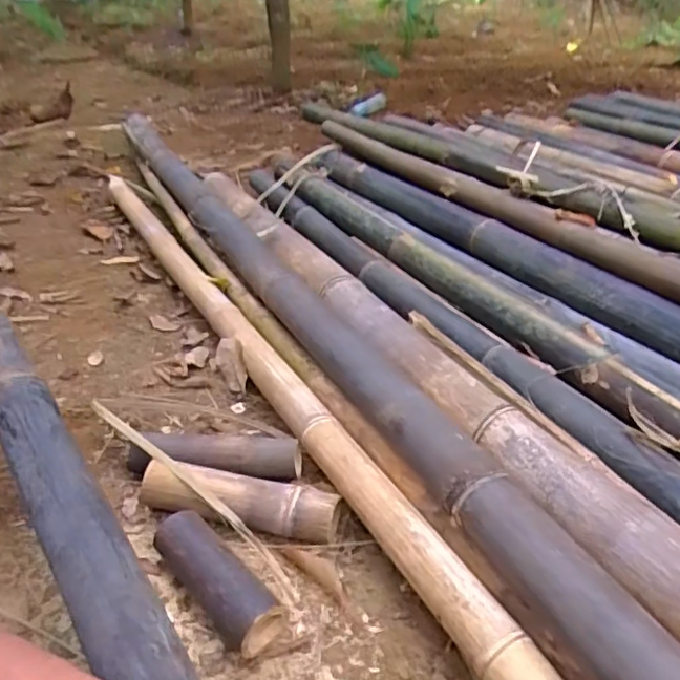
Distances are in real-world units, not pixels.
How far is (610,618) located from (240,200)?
1469 millimetres

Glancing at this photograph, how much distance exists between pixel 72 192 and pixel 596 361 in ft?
6.123

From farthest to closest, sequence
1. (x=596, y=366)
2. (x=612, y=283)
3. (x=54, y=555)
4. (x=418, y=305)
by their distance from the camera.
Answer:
(x=418, y=305) > (x=612, y=283) > (x=596, y=366) > (x=54, y=555)

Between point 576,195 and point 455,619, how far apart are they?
99.6 cm

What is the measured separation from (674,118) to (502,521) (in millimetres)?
1971

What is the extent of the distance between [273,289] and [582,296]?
559 mm

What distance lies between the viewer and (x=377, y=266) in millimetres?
1386

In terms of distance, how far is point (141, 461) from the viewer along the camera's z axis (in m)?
0.850

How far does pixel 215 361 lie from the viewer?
1.109 m

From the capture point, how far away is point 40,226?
5.814 ft

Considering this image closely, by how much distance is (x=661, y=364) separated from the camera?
97.0 cm

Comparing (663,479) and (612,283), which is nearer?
(663,479)

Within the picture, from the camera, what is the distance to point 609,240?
118.8 centimetres

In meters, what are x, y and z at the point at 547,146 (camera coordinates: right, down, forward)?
(0.549, -0.513, 1.648)

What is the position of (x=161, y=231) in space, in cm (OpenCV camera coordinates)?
(-47.6, -28.9, 165.6)

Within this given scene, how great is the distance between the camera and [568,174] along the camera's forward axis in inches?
63.71

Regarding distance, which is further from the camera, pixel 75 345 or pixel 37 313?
pixel 37 313

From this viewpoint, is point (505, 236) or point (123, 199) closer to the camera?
point (505, 236)

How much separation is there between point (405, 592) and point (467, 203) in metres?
1.007

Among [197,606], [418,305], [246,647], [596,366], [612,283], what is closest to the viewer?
[246,647]

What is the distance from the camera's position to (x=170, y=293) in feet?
4.533

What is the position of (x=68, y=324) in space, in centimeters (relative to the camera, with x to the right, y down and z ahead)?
(-55.7, -3.1, 127.9)

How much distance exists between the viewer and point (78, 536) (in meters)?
0.530
